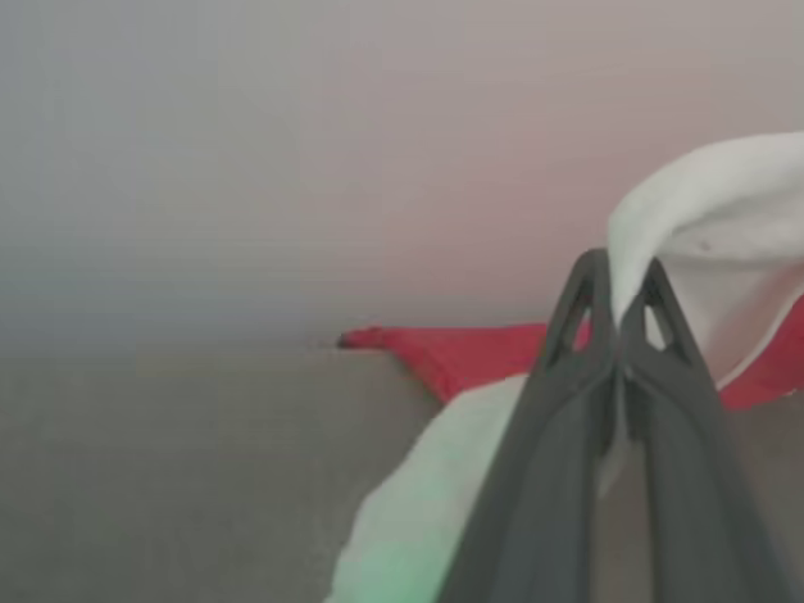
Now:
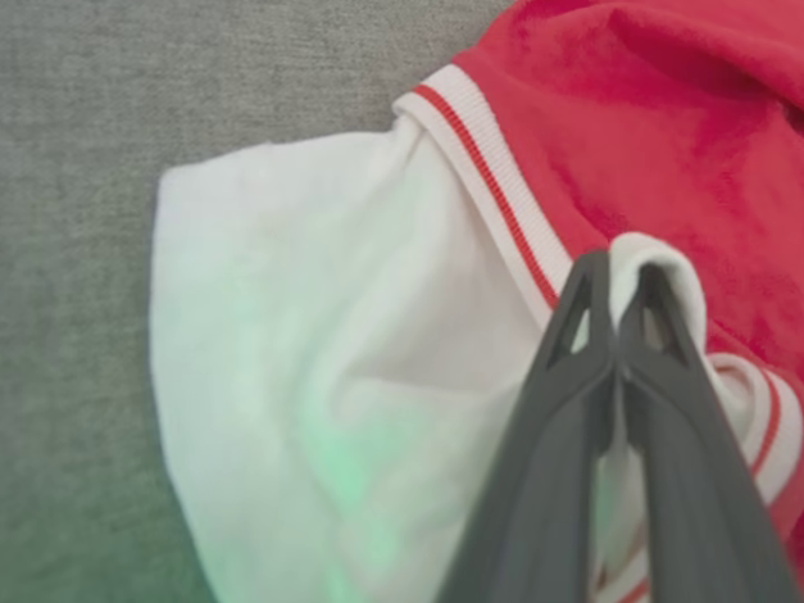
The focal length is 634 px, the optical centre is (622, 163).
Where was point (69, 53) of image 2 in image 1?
out of view
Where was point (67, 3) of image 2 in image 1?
out of view
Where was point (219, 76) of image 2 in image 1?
out of view
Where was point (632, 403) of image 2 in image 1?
on the gripper
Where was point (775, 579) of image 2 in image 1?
on the gripper
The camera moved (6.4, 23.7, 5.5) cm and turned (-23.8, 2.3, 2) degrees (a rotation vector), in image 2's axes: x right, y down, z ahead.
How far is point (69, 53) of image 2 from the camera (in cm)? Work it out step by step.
Same point in image 1: out of view, so can't triangulate
Estimated depth ≈ 11.3 cm
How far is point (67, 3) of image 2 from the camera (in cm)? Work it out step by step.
Same point in image 1: out of view, so can't triangulate
Estimated depth ≈ 11.7 cm
